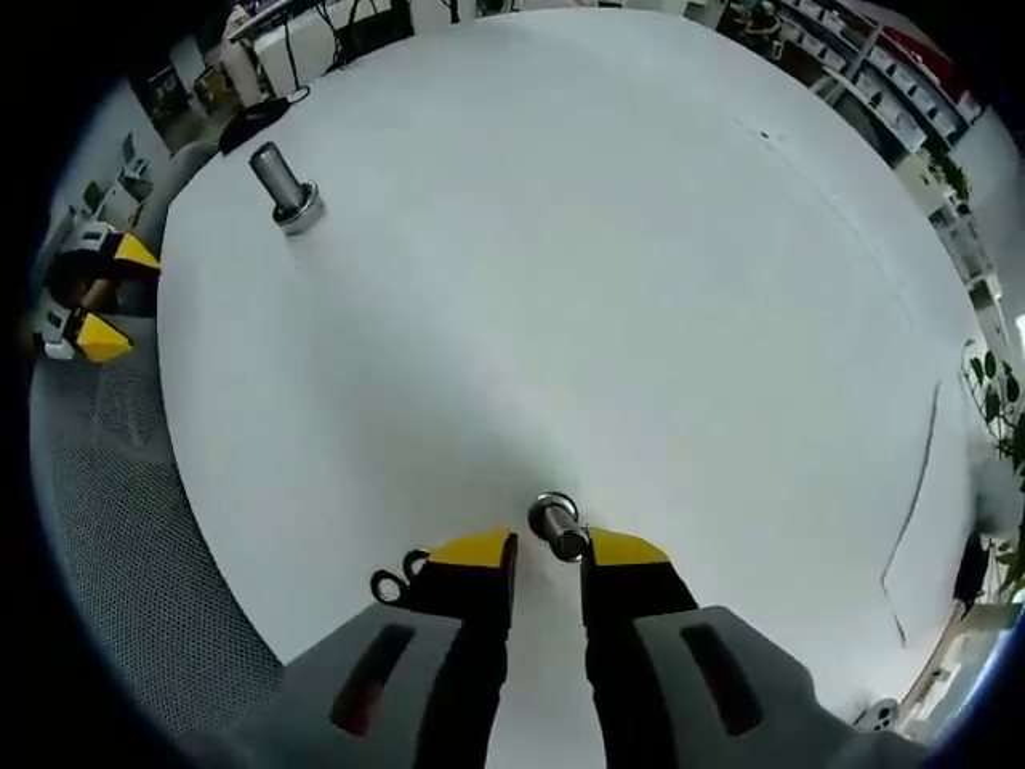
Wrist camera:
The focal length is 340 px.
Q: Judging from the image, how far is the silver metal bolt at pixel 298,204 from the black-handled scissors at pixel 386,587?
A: about 225 mm
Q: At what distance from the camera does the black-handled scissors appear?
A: about 123 mm
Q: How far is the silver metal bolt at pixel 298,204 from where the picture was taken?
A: about 156 mm
